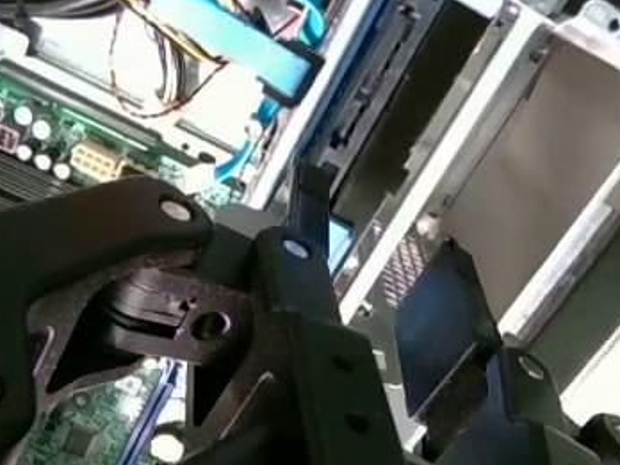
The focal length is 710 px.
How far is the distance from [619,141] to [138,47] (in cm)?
21.7

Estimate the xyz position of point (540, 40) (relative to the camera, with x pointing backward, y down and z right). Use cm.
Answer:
(-32.4, -8.7, 10.4)

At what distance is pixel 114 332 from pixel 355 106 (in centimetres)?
10.6

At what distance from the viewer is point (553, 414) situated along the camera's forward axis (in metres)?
0.11

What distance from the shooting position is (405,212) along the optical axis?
20.0cm

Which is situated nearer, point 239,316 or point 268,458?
point 268,458

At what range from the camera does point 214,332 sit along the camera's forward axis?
0.366 ft

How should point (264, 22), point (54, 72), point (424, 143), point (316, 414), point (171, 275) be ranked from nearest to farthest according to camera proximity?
point (316, 414)
point (171, 275)
point (424, 143)
point (264, 22)
point (54, 72)

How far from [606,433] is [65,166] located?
0.28m

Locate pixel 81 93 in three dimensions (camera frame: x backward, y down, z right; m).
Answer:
(-0.333, -0.063, -0.105)

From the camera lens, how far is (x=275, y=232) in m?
0.12

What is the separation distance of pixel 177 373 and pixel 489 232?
0.19 metres

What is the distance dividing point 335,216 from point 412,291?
4.8cm

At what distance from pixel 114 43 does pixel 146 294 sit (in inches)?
9.81

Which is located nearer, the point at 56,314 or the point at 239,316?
the point at 56,314

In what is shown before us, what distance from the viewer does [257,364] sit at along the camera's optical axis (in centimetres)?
9.9

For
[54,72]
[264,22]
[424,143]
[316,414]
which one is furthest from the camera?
[54,72]

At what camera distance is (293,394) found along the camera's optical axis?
0.08 meters

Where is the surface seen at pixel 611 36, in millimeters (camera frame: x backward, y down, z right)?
(-175, -48, 74)

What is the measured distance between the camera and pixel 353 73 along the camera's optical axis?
0.19 m

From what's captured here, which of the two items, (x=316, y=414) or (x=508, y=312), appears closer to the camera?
(x=316, y=414)

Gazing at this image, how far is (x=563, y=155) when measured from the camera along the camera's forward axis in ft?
0.84

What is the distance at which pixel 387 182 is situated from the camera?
198mm
